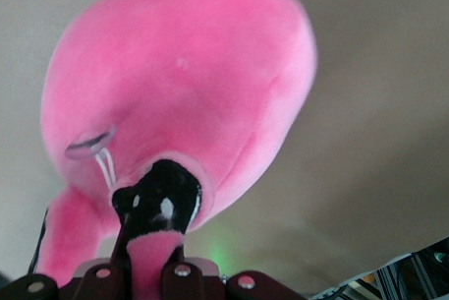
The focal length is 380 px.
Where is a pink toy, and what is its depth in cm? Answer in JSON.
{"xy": [180, 78], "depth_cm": 15.2}
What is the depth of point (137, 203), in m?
0.133
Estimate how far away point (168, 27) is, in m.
0.154
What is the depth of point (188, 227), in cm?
14.0
